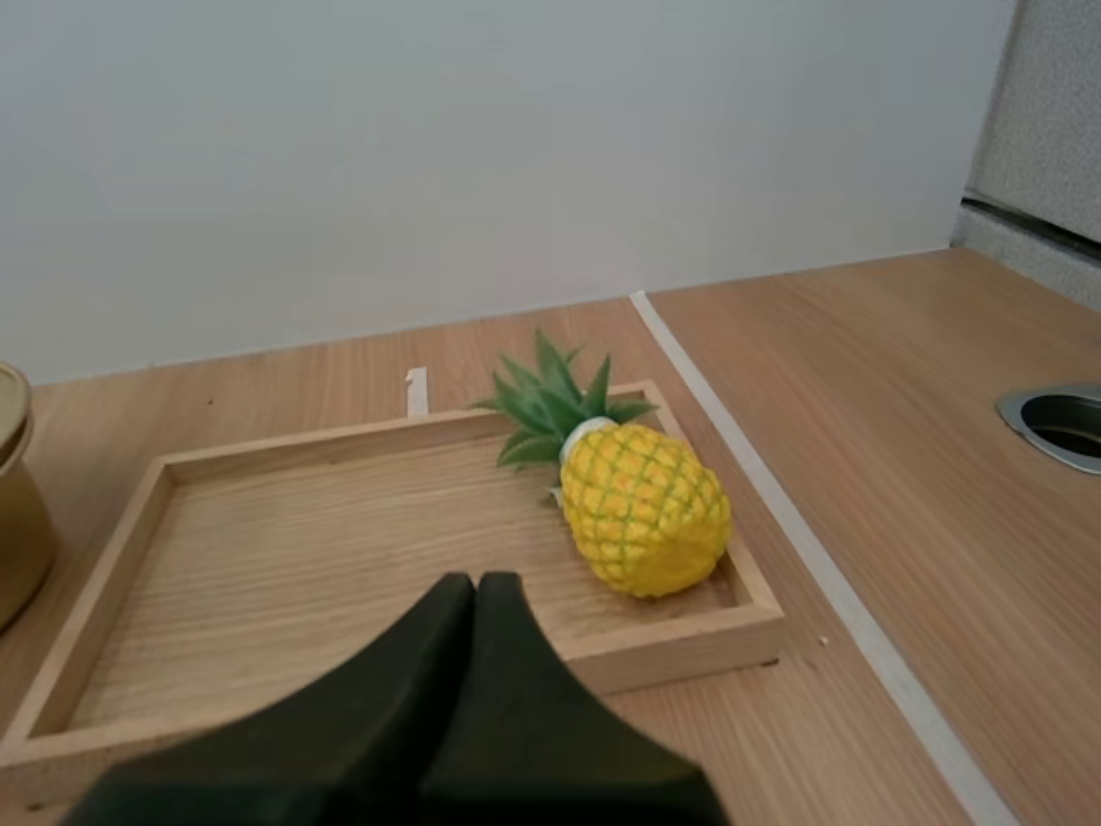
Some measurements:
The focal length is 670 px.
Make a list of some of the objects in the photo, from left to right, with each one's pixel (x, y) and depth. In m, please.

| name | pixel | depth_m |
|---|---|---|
| gold container | [28, 537] | 0.286 |
| wooden tray | [233, 579] | 0.285 |
| yellow toy pineapple | [640, 506] | 0.227 |

